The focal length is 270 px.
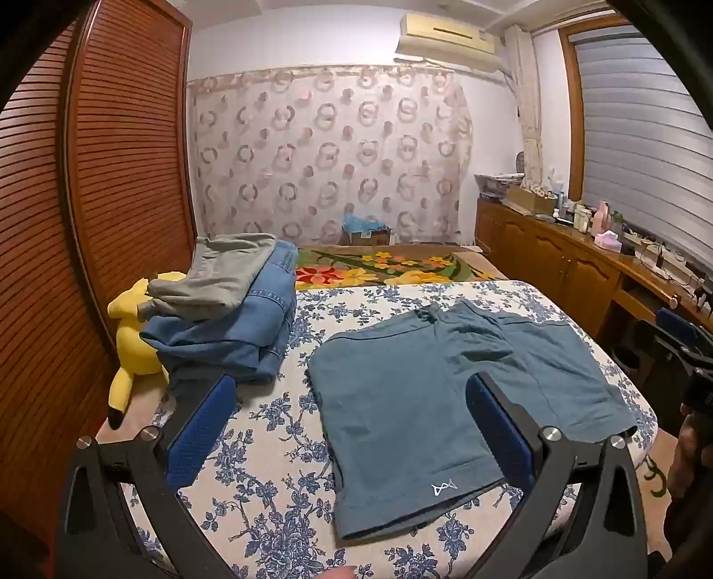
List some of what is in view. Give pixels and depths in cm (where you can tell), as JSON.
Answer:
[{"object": "wardrobe", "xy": [112, 178]}, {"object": "floral blanket", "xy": [392, 267], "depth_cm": 130.9}, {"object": "cluttered wooden cabinet", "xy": [579, 263], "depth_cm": 111.5}, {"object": "blue-flowered sheet", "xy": [268, 446], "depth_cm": 23.9}, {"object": "yellow plush toy", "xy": [132, 339], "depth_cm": 48.9}]

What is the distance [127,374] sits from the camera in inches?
19.60

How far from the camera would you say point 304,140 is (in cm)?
184.7

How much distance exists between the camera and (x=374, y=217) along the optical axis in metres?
2.160

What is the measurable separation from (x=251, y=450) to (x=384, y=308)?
31.3 centimetres

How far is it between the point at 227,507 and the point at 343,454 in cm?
12.1

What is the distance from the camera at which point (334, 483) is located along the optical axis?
0.679 feet

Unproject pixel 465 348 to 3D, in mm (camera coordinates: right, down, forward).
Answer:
(158, 66, 349)

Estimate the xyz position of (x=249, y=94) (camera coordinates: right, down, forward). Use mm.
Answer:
(-781, -1603, 1610)

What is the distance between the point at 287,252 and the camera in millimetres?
427

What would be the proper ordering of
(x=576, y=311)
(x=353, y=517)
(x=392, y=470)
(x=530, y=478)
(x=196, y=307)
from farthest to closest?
(x=576, y=311)
(x=196, y=307)
(x=392, y=470)
(x=353, y=517)
(x=530, y=478)

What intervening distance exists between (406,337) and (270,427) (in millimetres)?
221

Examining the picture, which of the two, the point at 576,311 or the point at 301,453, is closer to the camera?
the point at 301,453

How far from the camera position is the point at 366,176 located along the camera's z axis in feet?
6.595

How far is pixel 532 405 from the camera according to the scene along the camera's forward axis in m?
0.255

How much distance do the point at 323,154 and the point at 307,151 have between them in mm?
123

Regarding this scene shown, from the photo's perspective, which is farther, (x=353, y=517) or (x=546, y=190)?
(x=546, y=190)

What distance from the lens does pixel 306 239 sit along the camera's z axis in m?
2.210
